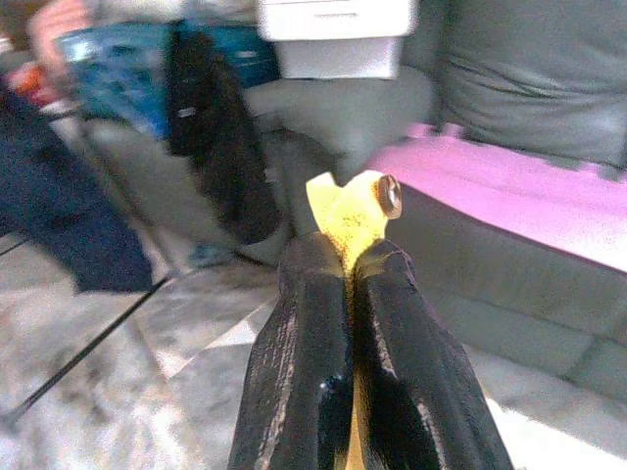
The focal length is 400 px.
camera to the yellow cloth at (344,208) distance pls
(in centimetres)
I'd estimate 9.3 cm.

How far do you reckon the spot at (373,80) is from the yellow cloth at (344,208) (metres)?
1.053 m or so.

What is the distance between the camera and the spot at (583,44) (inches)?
Roughly 37.3 in from the viewpoint.

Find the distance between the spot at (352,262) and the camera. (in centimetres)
About 8.6 cm.

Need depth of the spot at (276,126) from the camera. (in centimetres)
Estimated at 93.6 cm.

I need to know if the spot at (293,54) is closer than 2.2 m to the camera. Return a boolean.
True

